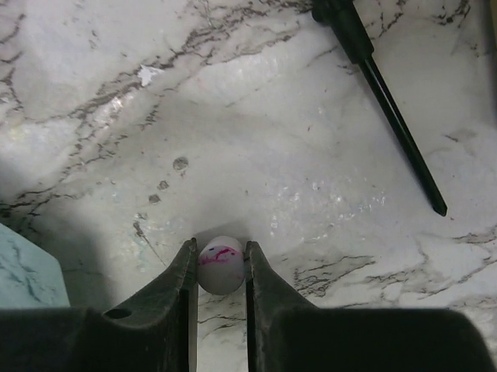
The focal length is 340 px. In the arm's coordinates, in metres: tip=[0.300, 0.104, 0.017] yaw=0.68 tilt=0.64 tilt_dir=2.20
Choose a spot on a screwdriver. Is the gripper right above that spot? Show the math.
Screwdriver: pixel (337, 13)
Spot straight below the gripper: (227, 250)
Gap right in the picture ≈ 0.042 m
Gap up in the picture ≈ 0.093 m
Picture right, in the arm's axes = (cos(yaw), sin(yaw)) = (cos(0.68), sin(0.68)) = (0.778, 0.629)
Picture up, in the arm's axes = (-sin(yaw), cos(yaw)) = (-0.629, 0.778)
Move = gap right * picture right + gap up * picture up = 0.042 * (0.778, 0.629) + 0.093 * (-0.629, 0.778) = (-0.026, 0.099) m
New position = tip + move = (0.300, 0.104) + (-0.026, 0.099) = (0.274, 0.203) m
Length of the move = sqrt((-0.026)^2 + 0.099^2) = 0.102 m
Lined up (within 0.02 m)? 0.102 >= 0.02, so no
